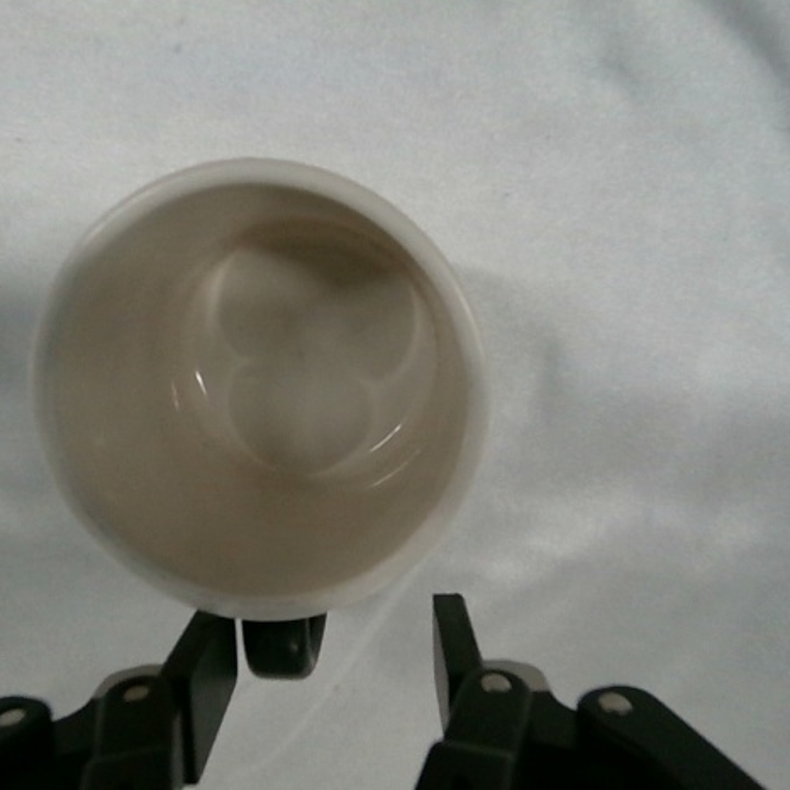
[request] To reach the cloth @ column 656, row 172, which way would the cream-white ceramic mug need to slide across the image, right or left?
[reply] right
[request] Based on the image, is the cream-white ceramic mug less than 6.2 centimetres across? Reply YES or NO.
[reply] NO
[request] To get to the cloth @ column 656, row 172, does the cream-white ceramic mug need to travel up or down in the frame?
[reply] up
